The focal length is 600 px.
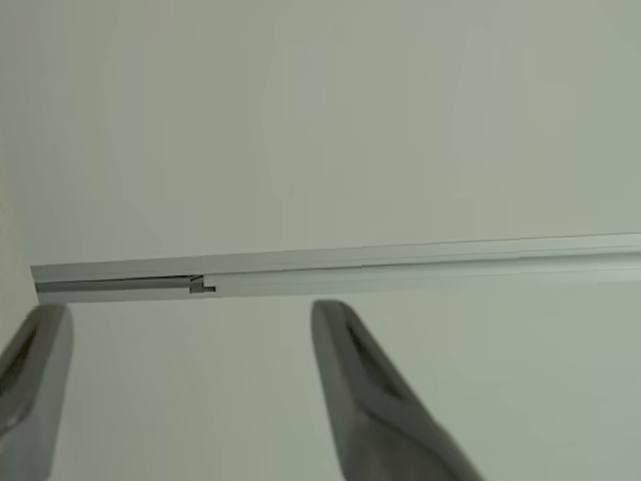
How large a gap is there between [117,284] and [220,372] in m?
0.201

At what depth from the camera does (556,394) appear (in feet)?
3.231

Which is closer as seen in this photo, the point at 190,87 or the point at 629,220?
the point at 190,87

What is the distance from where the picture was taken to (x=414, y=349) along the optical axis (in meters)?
0.900

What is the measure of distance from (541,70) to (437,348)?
0.392 meters

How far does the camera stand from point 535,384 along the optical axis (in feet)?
3.177

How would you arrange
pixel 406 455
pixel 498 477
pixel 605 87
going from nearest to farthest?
pixel 406 455
pixel 605 87
pixel 498 477

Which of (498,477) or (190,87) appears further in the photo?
(498,477)

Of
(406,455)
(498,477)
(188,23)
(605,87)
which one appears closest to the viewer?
(406,455)

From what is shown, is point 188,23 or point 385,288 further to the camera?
point 385,288

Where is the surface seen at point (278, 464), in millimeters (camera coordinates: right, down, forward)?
(-67, 362, 960)

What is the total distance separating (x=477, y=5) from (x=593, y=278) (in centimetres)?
41.6

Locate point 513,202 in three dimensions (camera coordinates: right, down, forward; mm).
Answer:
(235, -46, 813)

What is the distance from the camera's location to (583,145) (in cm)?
79.2

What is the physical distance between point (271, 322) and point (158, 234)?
207 millimetres

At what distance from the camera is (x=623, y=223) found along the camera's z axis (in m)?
0.858

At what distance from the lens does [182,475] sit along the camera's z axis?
937 mm

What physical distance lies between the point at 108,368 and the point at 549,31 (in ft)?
2.263

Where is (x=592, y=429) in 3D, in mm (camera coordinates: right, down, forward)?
(427, 305, 1035)

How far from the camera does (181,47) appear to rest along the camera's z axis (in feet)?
2.108

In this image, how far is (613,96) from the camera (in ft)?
2.520

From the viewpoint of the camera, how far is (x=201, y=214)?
739 millimetres

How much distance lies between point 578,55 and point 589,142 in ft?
0.357
